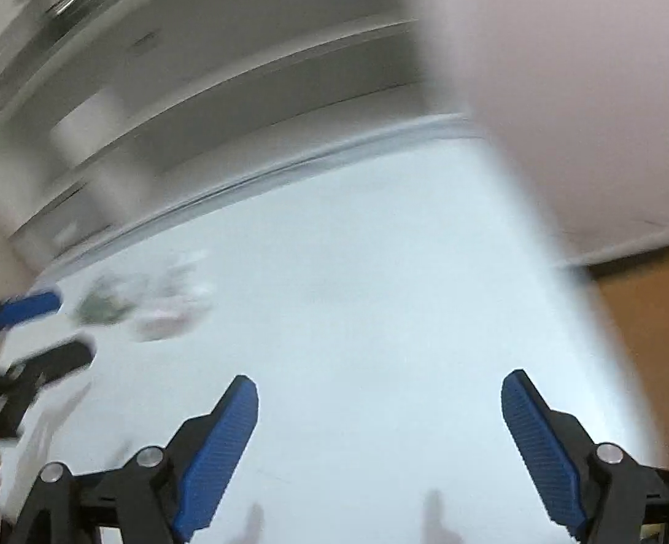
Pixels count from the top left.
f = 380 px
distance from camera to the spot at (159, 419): 235 millimetres
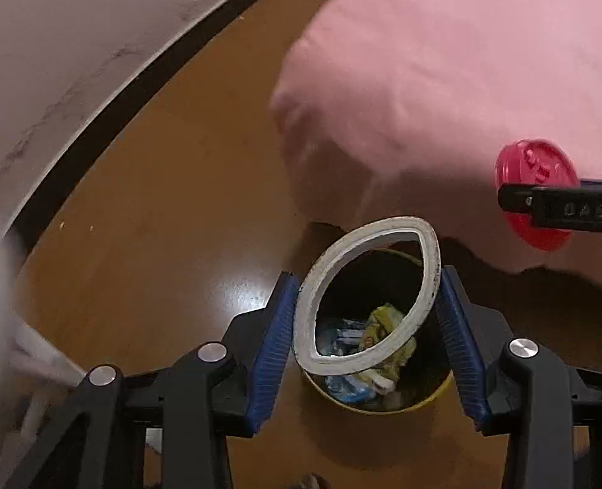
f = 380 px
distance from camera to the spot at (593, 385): 65 millimetres
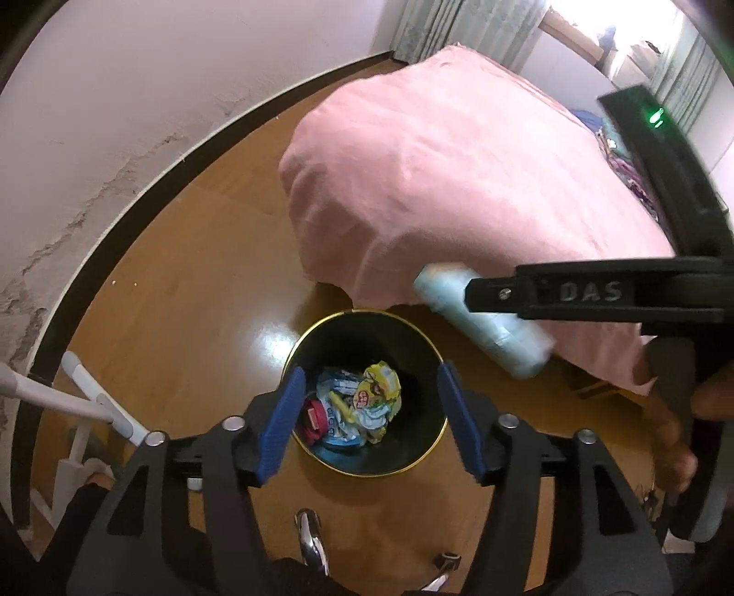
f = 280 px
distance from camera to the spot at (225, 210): 718 millimetres
